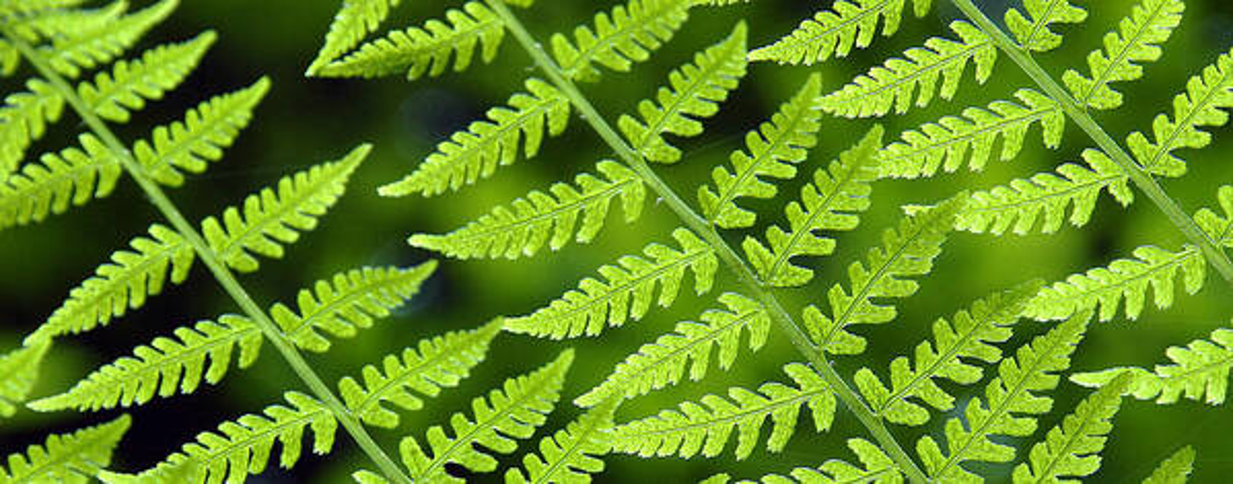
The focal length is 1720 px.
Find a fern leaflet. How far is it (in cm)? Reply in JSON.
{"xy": [624, 291], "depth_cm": 34.0}
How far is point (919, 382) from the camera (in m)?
0.327
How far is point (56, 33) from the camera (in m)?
0.333
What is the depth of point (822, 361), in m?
0.328
